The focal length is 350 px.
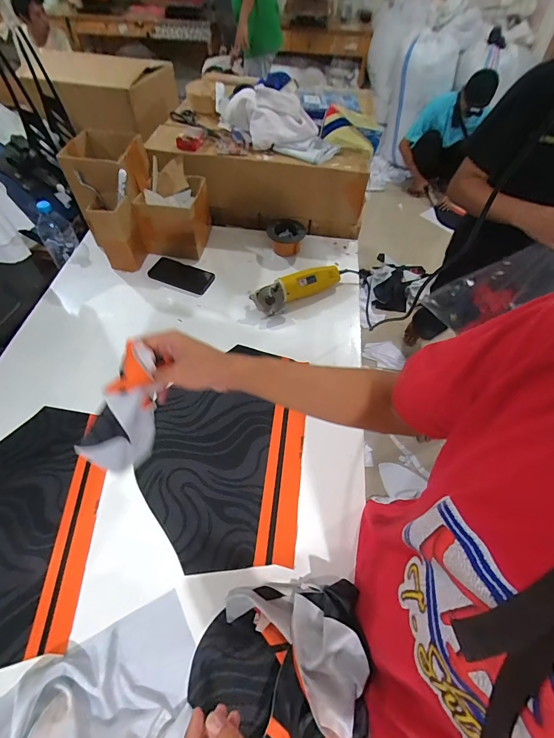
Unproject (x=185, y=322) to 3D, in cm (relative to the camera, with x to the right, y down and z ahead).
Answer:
(-22.1, -11.3, 85.0)

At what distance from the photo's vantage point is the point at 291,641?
1.624 ft

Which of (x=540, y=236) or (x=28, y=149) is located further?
(x=28, y=149)

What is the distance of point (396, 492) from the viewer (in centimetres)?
143.1

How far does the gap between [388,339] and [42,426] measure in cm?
153.5

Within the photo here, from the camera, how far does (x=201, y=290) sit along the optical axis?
35.59 inches

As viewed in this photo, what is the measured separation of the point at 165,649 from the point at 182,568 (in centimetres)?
10.1

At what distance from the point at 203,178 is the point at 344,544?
92.2 cm

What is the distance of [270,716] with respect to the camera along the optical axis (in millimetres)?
449

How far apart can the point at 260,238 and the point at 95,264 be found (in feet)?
1.483

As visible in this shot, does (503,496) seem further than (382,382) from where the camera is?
No

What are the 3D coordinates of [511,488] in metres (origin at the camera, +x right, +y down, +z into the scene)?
(0.167, 0.085, 0.250)

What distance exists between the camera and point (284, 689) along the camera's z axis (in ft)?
1.557

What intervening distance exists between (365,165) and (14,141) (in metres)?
1.022

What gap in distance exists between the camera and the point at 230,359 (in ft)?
1.464

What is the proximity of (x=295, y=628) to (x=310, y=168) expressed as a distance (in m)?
0.994

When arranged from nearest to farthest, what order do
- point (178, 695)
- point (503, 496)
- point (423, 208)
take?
point (503, 496), point (178, 695), point (423, 208)

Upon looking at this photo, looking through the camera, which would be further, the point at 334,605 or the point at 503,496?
the point at 334,605

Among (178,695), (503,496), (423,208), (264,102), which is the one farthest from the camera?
(423,208)

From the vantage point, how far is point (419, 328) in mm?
1325

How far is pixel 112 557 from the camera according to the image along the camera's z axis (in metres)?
0.569

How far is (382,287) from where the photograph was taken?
1.992 meters

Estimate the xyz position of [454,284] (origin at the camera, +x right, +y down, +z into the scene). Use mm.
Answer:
(492, -234, 971)
